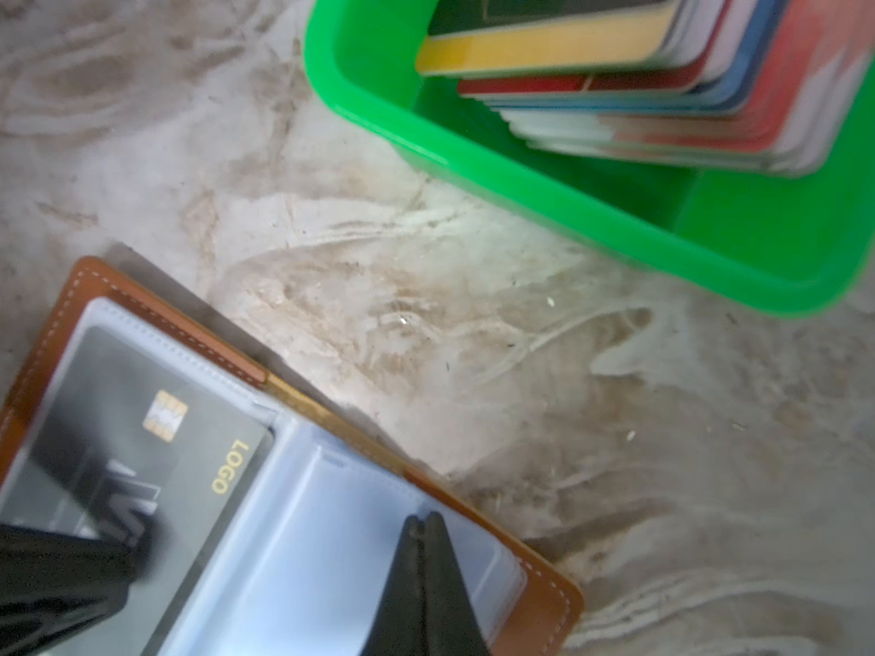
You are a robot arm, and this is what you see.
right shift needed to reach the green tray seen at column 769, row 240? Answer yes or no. yes
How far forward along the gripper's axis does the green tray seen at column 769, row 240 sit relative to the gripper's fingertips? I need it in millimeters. 6
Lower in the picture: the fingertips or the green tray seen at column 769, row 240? the fingertips
